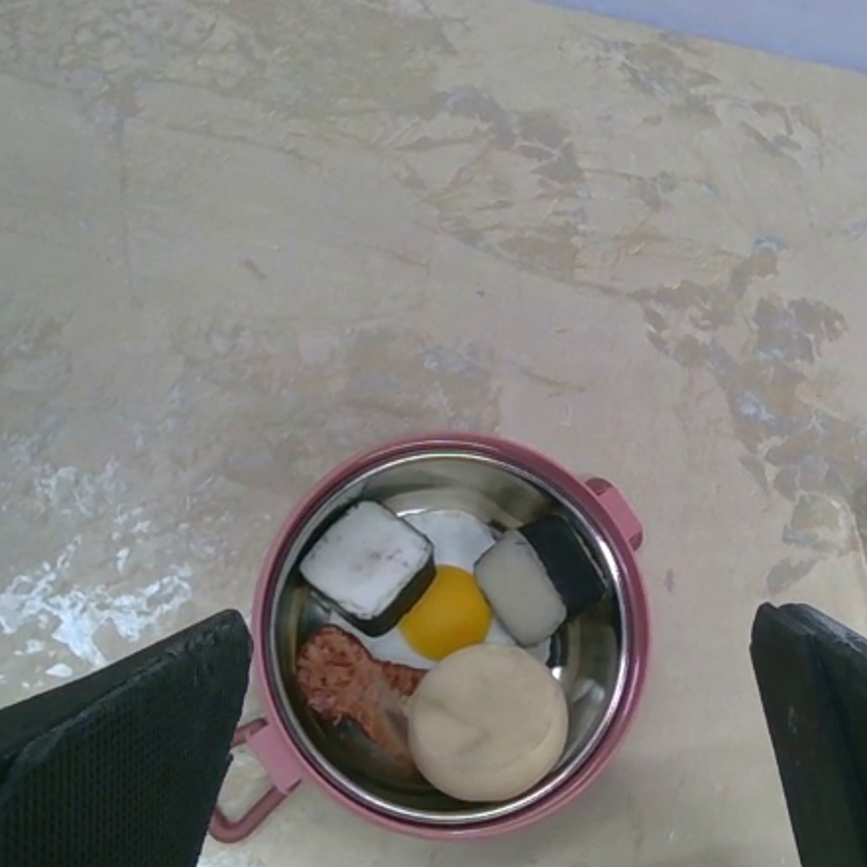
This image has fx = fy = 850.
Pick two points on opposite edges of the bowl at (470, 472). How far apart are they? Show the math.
Actual size ≈ 14.4 cm
Edge pixels: (412, 832), (491, 437)
Size in the image = √((491 − 412)² + (832 − 437)²) = 403 px
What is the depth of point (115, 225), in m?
0.365
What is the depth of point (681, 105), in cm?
48.9
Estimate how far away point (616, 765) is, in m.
0.370
